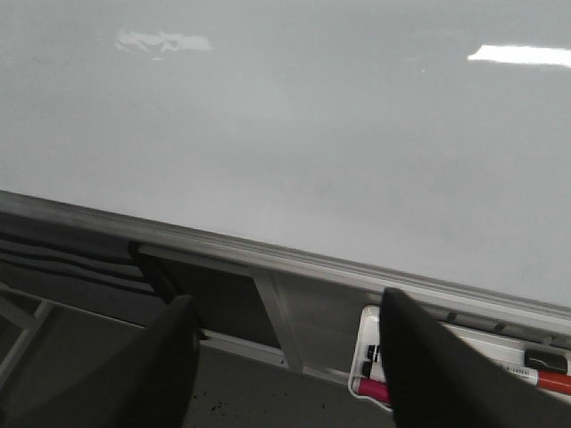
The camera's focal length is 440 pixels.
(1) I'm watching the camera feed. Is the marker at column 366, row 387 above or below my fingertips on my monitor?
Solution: Below.
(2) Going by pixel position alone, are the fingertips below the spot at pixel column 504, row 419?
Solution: No.
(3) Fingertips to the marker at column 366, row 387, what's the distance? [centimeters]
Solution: About 31.0 cm.
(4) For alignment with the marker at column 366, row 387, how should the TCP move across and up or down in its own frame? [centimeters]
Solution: Right: 7.1 cm; down: 21.8 cm.
